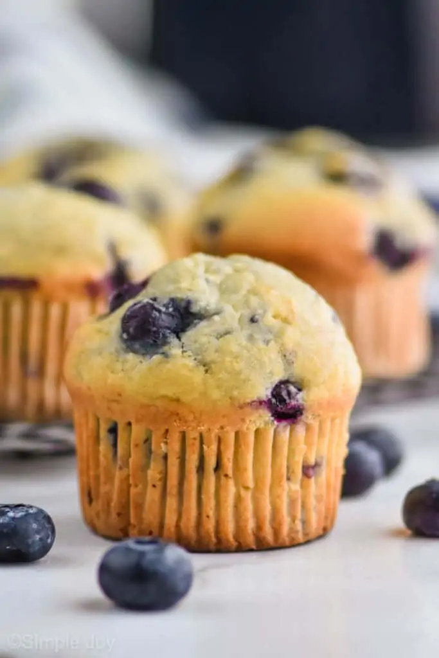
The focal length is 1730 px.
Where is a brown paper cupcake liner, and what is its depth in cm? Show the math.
Location: (211, 482)
Endpoints: (79, 478), (339, 484)
Size in the image = sqrt((339 - 79)**2 + (484 - 478)**2) = 260 px
True size ~ 6.0 cm
Distance = focal length * true size / size in the image = 1730 * 6.0 / 260 = 39.9 cm
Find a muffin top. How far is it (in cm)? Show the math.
Location: (215, 346)
Endpoints: (69, 348), (349, 346)
Size in the image = sqrt((349 - 69)**2 + (348 - 346)**2) = 280 px
True size ~ 6.4 cm
Distance = focal length * true size / size in the image = 1730 * 6.4 / 280 = 39.5 cm
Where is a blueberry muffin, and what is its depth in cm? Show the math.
Location: (212, 407)
Endpoints: (162, 536), (272, 265)
Size in the image = sqrt((272 - 162)**2 + (536 - 265)**2) = 292 px
True size ~ 6.7 cm
Distance = focal length * true size / size in the image = 1730 * 6.7 / 292 = 39.7 cm
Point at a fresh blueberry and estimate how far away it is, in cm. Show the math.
Location: (145, 574)
Endpoints: (98, 574), (193, 574)
Size in the image = 193 - 98 = 95 px
True size ~ 1.9 cm
Distance = focal length * true size / size in the image = 1730 * 1.9 / 95 = 34.6 cm
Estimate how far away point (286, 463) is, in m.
0.397
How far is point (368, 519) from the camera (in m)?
0.427
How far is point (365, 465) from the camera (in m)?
0.445
